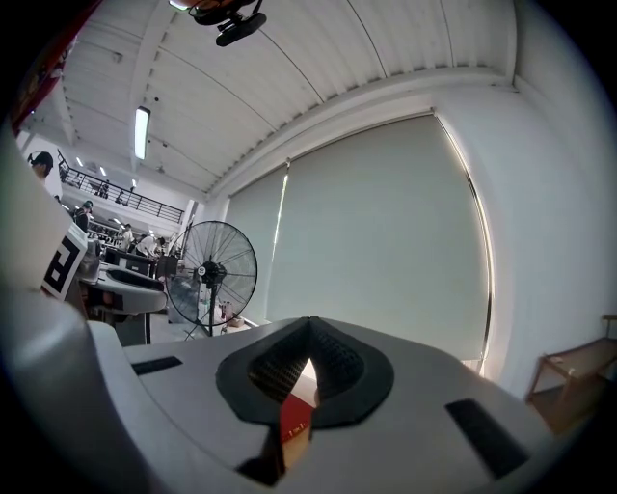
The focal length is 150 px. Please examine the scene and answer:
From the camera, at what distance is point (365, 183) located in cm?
109.4

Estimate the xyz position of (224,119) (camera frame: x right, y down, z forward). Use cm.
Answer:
(-113.3, -164.5, 139.9)

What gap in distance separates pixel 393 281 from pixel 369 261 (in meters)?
0.201

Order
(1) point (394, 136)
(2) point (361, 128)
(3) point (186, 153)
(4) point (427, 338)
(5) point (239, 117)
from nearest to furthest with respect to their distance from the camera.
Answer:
(4) point (427, 338)
(1) point (394, 136)
(2) point (361, 128)
(5) point (239, 117)
(3) point (186, 153)

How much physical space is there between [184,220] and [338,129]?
7942 mm

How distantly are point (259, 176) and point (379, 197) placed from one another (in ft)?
6.153

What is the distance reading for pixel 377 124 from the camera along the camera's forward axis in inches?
44.53

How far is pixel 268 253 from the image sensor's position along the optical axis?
5.138 feet

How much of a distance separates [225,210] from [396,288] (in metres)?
3.151

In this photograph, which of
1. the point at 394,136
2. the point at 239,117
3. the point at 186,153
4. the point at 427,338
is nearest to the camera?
the point at 427,338

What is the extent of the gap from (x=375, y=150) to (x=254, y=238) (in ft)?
5.494

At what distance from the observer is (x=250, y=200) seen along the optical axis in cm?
216.5

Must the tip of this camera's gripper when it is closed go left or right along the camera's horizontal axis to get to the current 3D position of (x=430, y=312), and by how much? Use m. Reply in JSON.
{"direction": "right", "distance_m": 0.699}

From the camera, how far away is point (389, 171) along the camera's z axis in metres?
0.995

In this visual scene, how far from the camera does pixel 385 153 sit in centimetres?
104.7

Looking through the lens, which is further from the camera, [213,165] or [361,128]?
[213,165]

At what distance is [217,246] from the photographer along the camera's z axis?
3.359 ft

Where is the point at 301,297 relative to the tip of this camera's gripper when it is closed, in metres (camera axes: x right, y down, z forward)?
(-0.069, 0.399, 1.081)

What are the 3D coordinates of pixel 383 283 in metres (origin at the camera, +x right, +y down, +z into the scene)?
(0.464, 0.249, 0.858)

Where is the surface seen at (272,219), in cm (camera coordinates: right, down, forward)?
(-44.8, -29.1, 167.7)

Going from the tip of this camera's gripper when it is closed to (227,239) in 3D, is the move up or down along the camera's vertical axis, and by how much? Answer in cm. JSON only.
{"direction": "up", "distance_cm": 8.7}

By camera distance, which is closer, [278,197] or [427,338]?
[427,338]

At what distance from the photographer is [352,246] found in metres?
1.041

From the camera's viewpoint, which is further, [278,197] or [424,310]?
[278,197]

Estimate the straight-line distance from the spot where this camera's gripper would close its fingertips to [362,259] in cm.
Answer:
94.6

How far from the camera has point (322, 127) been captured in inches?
51.59

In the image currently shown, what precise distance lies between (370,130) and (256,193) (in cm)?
172.1
